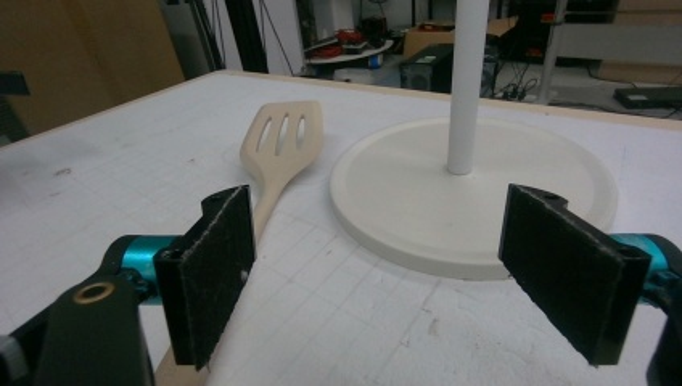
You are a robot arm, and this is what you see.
I'm trying to figure out if the surface at (10, 272) or the surface at (39, 232) is closer to the camera. Which?
The surface at (10, 272) is in front.
For this image, determine the depth of the surface at (235, 26). Give it in inches.
Looks like 54.2 inches.
Find the depth of the spatula at pixel (277, 151). Give it in inches.
12.7 inches or so.
